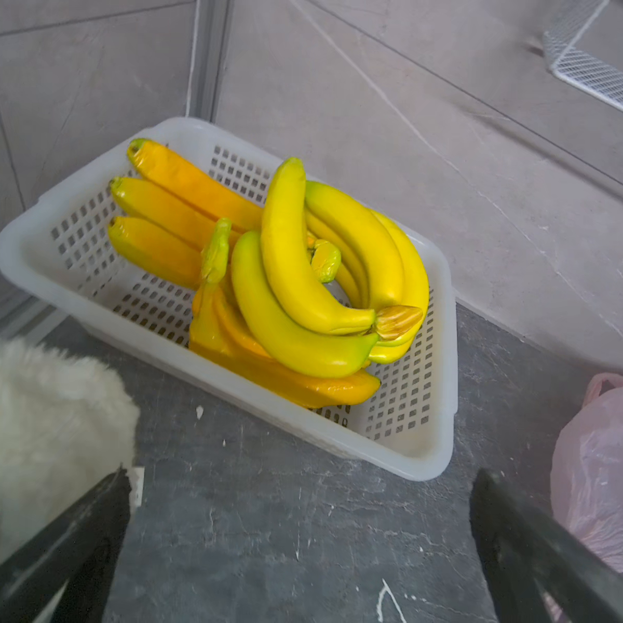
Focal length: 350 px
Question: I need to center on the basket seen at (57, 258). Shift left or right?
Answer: Easy: left.

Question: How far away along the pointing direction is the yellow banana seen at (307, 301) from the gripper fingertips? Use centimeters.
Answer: 16.9 centimeters or so.

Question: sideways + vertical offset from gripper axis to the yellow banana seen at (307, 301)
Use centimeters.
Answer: You'd move 0.5 centimeters to the right and 3.2 centimeters down.

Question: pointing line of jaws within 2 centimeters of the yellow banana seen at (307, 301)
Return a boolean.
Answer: false

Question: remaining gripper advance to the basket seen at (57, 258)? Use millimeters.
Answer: Approx. 182 millimeters.

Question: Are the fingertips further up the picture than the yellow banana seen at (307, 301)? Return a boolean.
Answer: False.

